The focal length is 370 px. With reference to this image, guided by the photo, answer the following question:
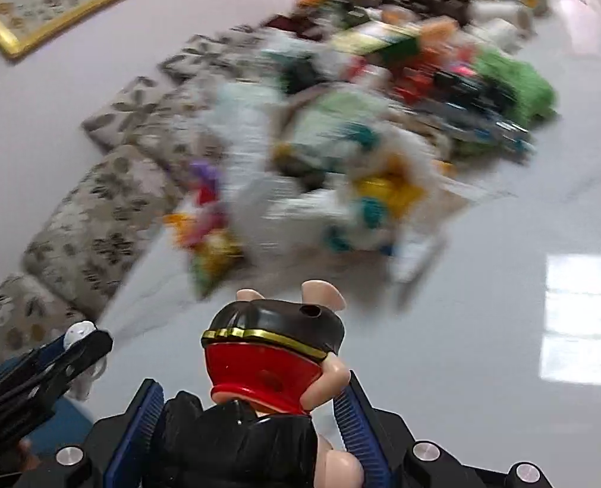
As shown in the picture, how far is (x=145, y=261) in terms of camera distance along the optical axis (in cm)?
53.6

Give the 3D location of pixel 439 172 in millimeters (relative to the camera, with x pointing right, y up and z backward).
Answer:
(101, 54, -248)

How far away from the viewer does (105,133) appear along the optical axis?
1.532 meters

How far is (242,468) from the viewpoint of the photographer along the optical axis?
0.074 m

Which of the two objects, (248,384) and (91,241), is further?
(91,241)

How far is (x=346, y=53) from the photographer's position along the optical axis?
36.5cm

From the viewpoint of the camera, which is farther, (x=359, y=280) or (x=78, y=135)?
(x=78, y=135)

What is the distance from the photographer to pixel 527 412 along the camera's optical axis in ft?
0.474

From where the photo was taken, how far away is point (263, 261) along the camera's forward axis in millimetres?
329

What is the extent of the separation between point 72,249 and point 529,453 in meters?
1.499

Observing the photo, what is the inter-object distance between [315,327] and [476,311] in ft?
0.482

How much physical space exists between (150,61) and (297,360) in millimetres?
2208

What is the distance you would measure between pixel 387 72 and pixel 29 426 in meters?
0.390

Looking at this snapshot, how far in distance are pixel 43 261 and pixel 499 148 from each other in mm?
1451

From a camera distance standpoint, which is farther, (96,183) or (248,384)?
(96,183)

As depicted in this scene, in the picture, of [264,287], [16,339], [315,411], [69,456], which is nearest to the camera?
[69,456]

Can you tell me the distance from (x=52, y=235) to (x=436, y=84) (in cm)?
142.7

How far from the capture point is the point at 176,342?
0.343 metres

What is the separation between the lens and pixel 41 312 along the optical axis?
1.097 meters

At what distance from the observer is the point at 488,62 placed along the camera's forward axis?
0.320 meters

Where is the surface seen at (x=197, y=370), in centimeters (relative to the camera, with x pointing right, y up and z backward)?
(-8.9, -11.0, -29.5)

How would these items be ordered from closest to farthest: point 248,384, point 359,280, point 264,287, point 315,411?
point 248,384 → point 315,411 → point 359,280 → point 264,287

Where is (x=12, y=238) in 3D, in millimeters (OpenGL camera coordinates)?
(-1217, 72, -1207)
